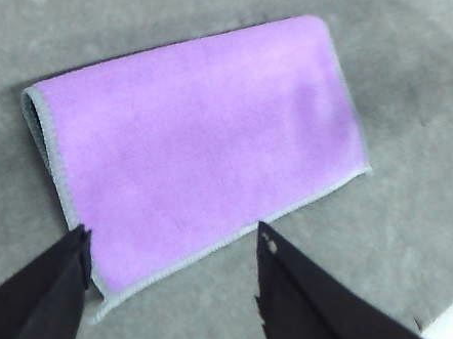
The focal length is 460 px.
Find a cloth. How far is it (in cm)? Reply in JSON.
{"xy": [173, 145], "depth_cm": 28.9}
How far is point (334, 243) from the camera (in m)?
0.331
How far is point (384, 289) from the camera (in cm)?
33.7
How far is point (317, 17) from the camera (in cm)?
36.6
